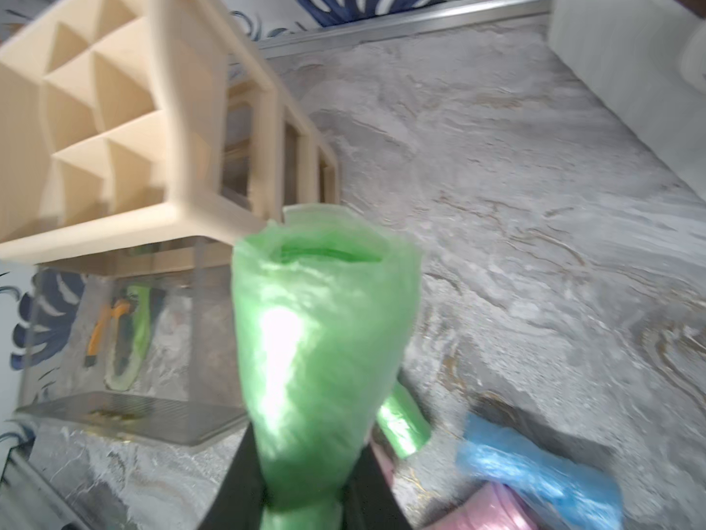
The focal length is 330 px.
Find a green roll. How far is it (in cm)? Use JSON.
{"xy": [406, 429], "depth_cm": 28.9}
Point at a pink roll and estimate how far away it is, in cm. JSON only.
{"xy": [494, 510], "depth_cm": 25.0}
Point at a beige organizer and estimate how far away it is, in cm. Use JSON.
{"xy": [112, 168], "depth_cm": 20.3}
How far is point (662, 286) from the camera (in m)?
0.264
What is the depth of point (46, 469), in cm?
53.0
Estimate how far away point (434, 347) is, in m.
0.324
